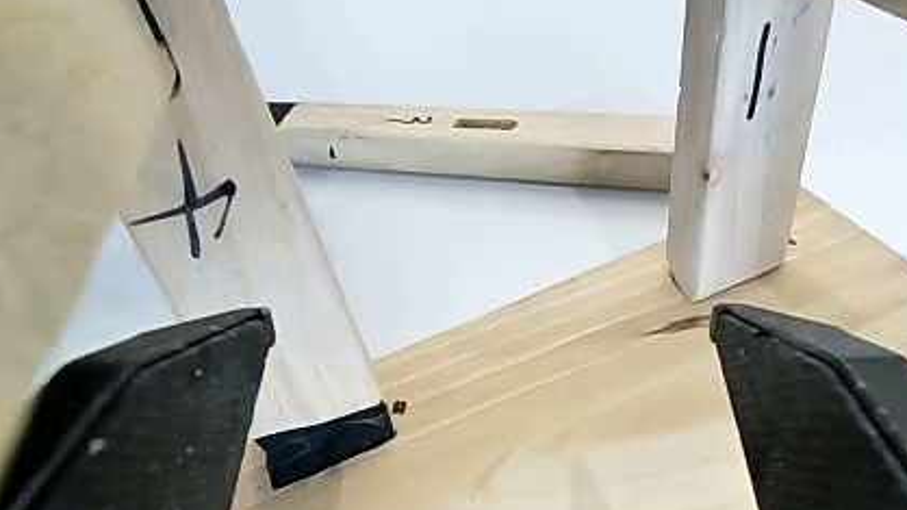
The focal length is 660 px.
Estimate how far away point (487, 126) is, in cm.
30.8
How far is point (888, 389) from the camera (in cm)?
6.6
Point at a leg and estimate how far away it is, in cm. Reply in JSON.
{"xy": [756, 27], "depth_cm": 17.6}
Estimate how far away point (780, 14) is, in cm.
17.6
